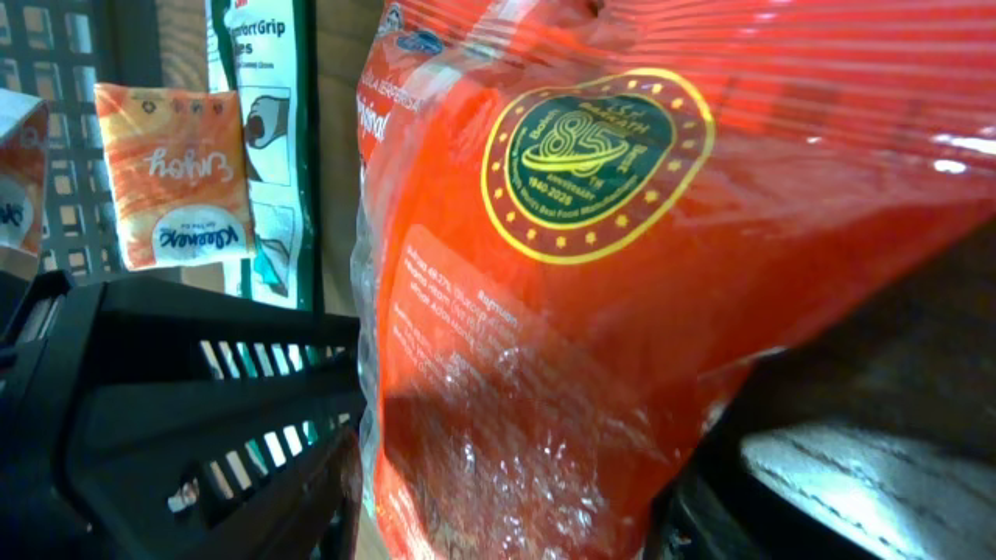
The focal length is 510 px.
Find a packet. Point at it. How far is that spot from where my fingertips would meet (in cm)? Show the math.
Where the fingertips would meet: pixel (492, 463), depth ≈ 9.5 cm
Packet: pixel (171, 129), depth ≈ 20.4 cm
Ahead = object depth − fingertip depth = 20.4 − 9.5 = 10.9 cm
Right of the fingertips ≈ -13.1 cm
Down from the fingertips ≈ -9.5 cm
Total distance = √(ahead² + right² + down²) = √(10.9² + (-13.1)² + (-9.5)²) = 19.5 cm
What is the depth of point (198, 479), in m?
0.12
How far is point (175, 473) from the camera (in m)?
0.11
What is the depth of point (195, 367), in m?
0.15
